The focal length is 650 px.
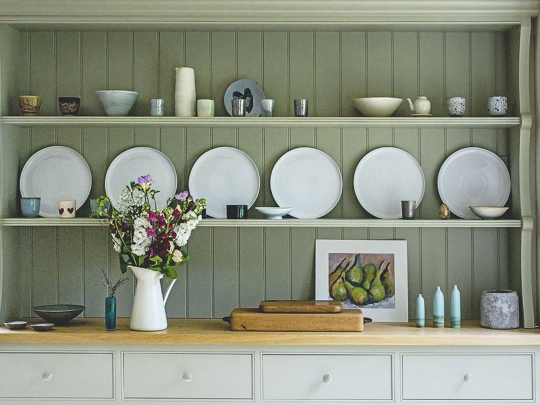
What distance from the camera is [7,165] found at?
285 centimetres

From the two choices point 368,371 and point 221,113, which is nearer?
point 368,371

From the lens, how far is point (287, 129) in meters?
2.96

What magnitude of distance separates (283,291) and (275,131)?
0.73 meters

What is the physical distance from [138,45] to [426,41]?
1.31 m

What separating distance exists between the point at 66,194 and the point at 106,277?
0.44 meters

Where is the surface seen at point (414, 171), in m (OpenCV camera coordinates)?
(0.66, -0.14, 2.93)

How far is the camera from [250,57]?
9.73ft

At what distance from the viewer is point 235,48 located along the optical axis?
2.97 metres

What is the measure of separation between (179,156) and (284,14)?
79 cm

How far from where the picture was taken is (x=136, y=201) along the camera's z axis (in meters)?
2.66

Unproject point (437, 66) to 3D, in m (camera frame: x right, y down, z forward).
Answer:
(0.77, -0.62, 2.94)

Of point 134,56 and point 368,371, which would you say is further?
point 134,56

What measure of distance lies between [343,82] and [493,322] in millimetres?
1234

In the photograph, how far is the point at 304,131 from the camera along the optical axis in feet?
9.69

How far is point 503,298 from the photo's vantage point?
265 centimetres

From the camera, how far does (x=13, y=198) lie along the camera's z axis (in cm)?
292

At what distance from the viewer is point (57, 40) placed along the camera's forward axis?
9.83 ft

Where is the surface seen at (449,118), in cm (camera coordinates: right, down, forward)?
(75, -35, 270)

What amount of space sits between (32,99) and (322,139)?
1281 mm
